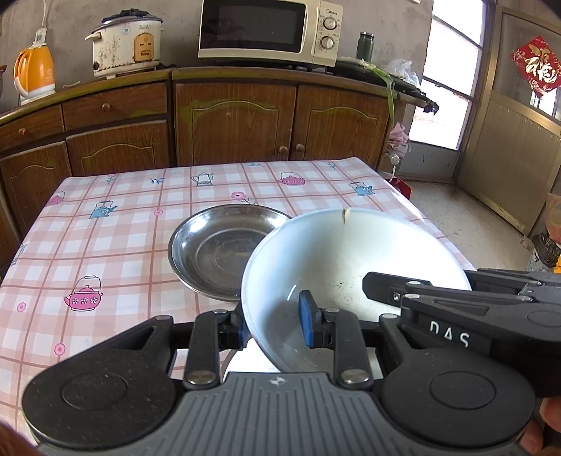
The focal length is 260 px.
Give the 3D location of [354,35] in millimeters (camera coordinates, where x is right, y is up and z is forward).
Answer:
(355, 963, 926)

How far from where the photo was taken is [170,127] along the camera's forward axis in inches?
26.09

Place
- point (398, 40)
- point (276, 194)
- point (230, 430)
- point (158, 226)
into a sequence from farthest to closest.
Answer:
point (398, 40)
point (276, 194)
point (158, 226)
point (230, 430)

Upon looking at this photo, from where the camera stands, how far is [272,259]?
0.138 meters

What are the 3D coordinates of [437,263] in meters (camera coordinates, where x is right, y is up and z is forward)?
(0.090, -0.014, 0.129)

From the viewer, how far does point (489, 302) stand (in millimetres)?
73

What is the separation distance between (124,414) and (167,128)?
0.758m

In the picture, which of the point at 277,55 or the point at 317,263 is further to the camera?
the point at 277,55

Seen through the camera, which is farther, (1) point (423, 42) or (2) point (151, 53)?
(1) point (423, 42)

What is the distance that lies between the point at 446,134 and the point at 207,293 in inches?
84.01

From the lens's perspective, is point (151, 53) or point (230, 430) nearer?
point (230, 430)

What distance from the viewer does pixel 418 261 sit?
0.139 meters

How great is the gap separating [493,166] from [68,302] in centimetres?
238.9

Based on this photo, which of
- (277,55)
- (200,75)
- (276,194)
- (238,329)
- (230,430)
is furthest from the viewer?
(277,55)

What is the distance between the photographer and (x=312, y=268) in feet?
0.519

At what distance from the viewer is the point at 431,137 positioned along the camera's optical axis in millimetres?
1616

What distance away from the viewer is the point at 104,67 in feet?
1.817

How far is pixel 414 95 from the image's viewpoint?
0.774 meters

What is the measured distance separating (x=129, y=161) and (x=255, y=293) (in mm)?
742

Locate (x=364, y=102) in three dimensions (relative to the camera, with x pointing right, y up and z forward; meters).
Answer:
(0.272, 0.437, 0.722)

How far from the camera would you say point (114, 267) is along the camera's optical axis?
32.1 cm

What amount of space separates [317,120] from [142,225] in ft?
1.936

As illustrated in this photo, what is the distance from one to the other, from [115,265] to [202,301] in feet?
0.496
